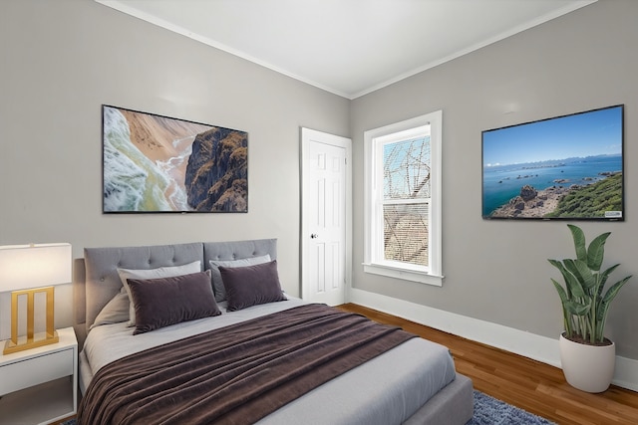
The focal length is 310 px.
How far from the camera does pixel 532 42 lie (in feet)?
8.90

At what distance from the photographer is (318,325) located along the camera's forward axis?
6.81 ft

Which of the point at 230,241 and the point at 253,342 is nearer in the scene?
the point at 253,342

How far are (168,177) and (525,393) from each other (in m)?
3.21

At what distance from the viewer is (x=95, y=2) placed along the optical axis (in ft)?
7.81

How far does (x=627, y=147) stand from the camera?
227 centimetres

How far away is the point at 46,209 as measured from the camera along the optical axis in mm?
2197

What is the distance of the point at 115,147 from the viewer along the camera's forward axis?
2.48m

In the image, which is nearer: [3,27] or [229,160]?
[3,27]

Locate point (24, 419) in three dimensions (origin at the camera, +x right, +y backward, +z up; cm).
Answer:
(-172, -184, -121)

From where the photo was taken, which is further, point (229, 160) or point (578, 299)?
point (229, 160)

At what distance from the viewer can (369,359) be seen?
1672mm

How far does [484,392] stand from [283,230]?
237 centimetres

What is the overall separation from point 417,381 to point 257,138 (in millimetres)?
2707

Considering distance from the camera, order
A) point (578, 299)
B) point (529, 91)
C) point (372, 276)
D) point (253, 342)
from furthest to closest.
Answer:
point (372, 276), point (529, 91), point (578, 299), point (253, 342)

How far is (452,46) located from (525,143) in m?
1.20

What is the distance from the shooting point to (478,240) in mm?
3072

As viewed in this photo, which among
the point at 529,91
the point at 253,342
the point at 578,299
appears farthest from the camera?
the point at 529,91

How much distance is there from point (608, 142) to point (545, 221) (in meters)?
0.71

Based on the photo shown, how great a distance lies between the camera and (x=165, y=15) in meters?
2.62

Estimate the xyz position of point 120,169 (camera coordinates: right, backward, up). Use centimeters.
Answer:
(-158, -250, 34)

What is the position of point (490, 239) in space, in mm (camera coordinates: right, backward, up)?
(1635, -2986, -256)

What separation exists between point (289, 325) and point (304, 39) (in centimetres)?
255
